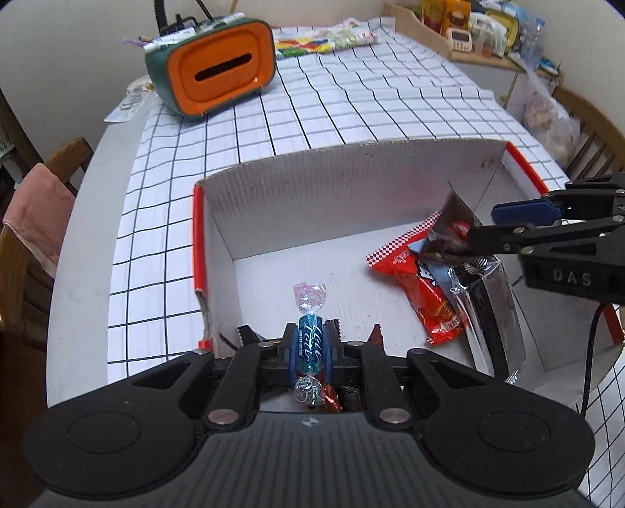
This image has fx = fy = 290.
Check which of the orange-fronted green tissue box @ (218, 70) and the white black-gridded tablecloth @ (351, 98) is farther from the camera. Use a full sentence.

As for the orange-fronted green tissue box @ (218, 70) and the white black-gridded tablecloth @ (351, 98), the farther away is the white black-gridded tablecloth.

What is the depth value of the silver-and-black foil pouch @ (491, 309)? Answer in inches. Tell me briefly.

The depth of the silver-and-black foil pouch @ (491, 309) is 7.5 in.

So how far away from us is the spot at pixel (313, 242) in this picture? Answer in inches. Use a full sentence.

Seen from the camera, the spot at pixel (313, 242) lies at a depth of 11.4 in.

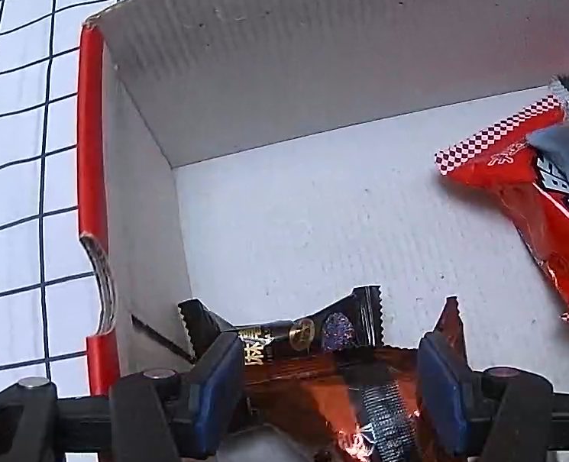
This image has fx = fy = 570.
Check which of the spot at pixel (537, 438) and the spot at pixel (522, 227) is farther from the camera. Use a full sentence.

As for the spot at pixel (537, 438) and the spot at pixel (522, 227), the farther away is the spot at pixel (522, 227).

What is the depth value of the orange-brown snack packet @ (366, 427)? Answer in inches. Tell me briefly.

The depth of the orange-brown snack packet @ (366, 427) is 6.2 in.

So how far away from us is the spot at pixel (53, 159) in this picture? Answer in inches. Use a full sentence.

Seen from the camera, the spot at pixel (53, 159) lies at a depth of 11.9 in.

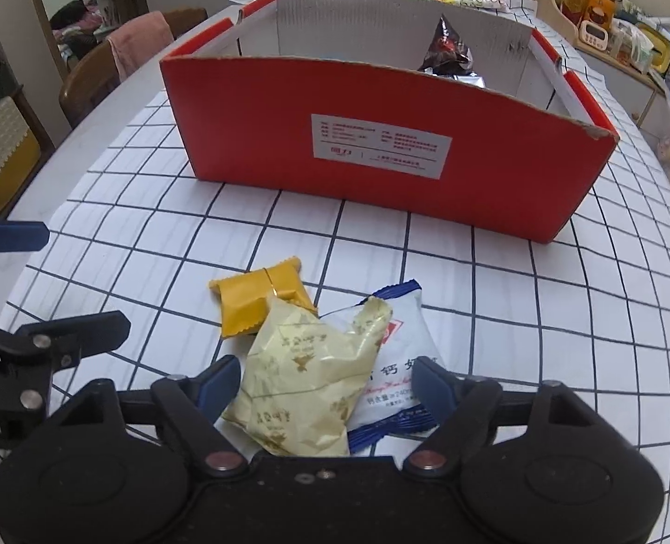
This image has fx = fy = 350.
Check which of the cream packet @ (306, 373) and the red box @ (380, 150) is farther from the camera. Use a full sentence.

As for the cream packet @ (306, 373) and the red box @ (380, 150), the farther away is the red box.

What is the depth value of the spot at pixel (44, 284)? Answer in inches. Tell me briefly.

The depth of the spot at pixel (44, 284) is 8.2 in.

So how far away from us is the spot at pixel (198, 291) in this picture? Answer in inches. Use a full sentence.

Seen from the camera, the spot at pixel (198, 291) lies at a depth of 8.2 in.

